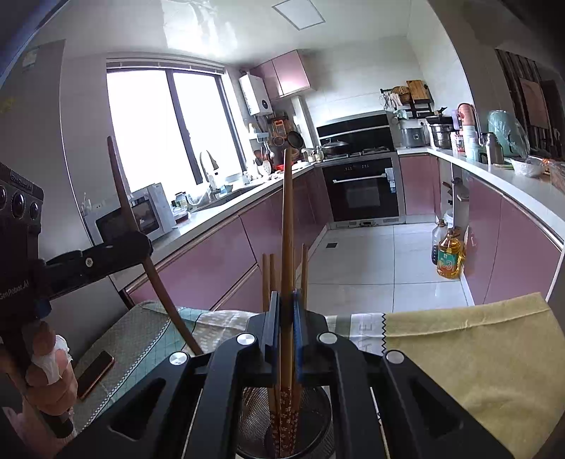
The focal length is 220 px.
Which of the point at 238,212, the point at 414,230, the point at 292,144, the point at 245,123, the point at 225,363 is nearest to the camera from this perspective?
the point at 225,363

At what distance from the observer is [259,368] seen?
2.65 inches

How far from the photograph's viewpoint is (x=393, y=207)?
6.784ft

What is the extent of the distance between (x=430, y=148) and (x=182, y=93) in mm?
2368

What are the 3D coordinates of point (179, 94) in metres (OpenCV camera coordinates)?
(-0.967, -1.393, 1.480)

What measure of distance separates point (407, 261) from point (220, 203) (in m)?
1.514

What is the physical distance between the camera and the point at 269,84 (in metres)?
2.169

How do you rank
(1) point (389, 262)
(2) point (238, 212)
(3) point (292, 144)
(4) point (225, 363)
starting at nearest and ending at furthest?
(4) point (225, 363)
(2) point (238, 212)
(1) point (389, 262)
(3) point (292, 144)

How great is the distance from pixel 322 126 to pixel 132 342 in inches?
107.01

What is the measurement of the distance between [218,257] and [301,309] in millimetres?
964

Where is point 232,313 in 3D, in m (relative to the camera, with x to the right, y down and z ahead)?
(-0.099, 0.131, 0.395)

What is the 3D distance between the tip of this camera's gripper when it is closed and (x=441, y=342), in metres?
0.243

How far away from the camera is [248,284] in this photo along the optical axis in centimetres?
118.8

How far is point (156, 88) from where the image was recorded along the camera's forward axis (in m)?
1.238

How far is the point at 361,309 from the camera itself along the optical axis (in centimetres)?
128.0

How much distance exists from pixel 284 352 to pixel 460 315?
28.8cm

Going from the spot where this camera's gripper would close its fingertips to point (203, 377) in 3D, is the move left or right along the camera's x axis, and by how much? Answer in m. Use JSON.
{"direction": "left", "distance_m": 0.030}

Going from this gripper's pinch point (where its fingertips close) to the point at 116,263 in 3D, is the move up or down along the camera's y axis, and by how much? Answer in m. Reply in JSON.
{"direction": "up", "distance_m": 0.027}

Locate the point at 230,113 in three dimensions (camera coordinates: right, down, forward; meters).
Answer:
(-0.604, -1.487, 2.075)

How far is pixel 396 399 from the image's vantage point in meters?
0.046

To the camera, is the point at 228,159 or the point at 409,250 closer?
the point at 409,250

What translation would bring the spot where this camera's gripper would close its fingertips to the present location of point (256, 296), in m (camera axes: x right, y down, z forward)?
(-0.162, 0.265, 1.118)

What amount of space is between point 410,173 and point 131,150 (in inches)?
95.07

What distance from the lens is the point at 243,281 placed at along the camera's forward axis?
45.50 inches

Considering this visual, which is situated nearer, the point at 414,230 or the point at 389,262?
the point at 389,262

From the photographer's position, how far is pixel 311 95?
2.286 m
